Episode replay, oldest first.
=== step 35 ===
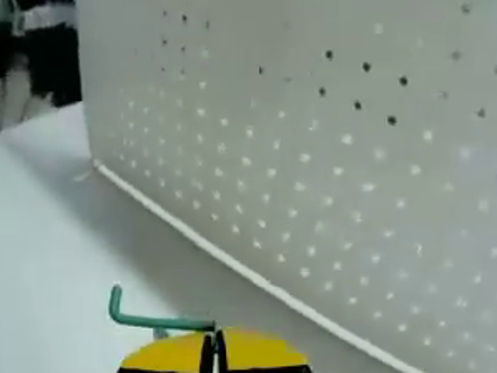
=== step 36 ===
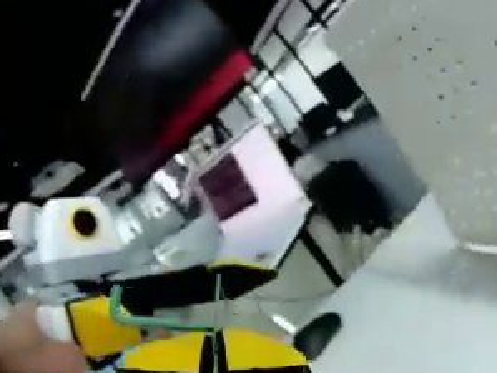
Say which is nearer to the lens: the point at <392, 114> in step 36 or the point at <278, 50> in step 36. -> the point at <392, 114> in step 36
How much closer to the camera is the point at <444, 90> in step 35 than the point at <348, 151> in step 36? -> 2.492 m
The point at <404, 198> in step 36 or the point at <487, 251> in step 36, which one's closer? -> the point at <487, 251> in step 36
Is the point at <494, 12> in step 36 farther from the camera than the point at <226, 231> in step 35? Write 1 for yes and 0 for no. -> 0
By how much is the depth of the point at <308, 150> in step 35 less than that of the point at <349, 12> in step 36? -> 0.112 m
